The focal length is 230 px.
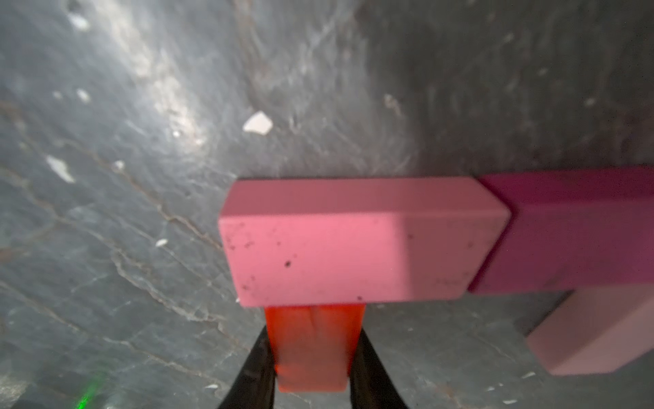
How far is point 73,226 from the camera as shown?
0.062 m

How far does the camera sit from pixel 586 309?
0.277 ft

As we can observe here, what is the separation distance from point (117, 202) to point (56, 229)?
0.83 inches

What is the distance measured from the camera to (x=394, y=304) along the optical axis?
0.090m

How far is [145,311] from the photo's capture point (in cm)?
8.4

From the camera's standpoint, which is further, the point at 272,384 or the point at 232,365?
the point at 232,365

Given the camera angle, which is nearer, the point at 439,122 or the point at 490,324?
the point at 439,122

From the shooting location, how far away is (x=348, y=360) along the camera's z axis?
0.083 meters

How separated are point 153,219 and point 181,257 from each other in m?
0.014

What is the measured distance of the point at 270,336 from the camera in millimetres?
75

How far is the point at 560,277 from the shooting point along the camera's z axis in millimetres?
60

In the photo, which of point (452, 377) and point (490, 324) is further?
point (452, 377)

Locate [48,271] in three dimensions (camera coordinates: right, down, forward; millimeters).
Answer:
(-82, 19, 70)

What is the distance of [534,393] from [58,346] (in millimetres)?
275

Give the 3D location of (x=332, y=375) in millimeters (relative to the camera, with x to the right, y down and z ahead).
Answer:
(7, 61, 88)

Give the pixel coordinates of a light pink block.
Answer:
[353,254]

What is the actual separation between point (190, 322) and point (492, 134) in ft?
0.370

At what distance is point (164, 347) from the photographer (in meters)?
0.098

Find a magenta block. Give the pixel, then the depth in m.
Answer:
[573, 241], 0.053 m
